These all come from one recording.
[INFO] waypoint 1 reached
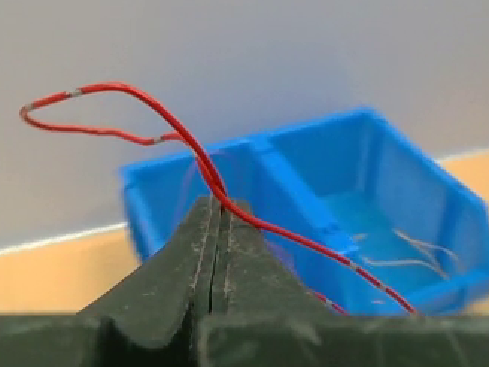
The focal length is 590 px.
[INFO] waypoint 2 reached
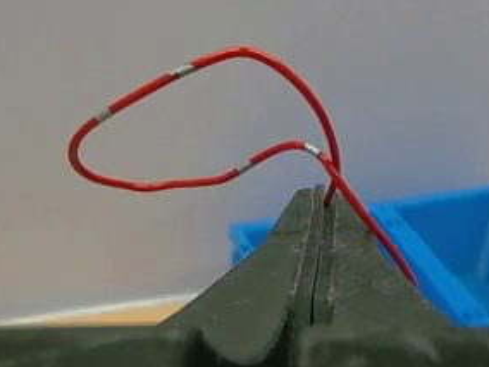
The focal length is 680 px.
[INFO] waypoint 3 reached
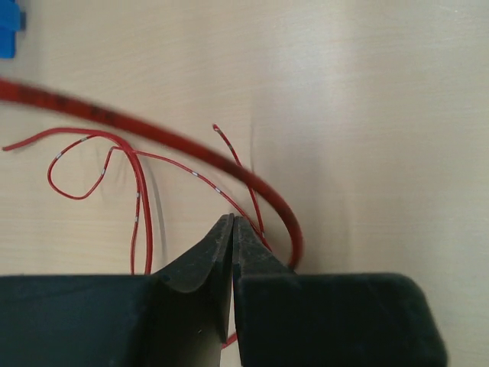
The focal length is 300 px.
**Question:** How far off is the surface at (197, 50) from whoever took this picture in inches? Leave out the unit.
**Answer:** 5.9

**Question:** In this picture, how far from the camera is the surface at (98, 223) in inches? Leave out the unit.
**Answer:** 7.4

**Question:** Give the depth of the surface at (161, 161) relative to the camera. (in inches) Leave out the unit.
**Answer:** 6.5

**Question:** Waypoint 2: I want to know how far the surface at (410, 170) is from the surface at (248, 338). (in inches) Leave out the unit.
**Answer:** 24.9

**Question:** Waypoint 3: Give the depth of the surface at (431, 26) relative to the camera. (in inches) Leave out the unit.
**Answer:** 4.5

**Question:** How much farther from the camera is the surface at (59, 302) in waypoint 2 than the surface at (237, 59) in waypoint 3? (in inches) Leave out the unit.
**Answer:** 21.0

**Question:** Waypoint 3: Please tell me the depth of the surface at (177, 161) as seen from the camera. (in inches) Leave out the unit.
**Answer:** 6.4

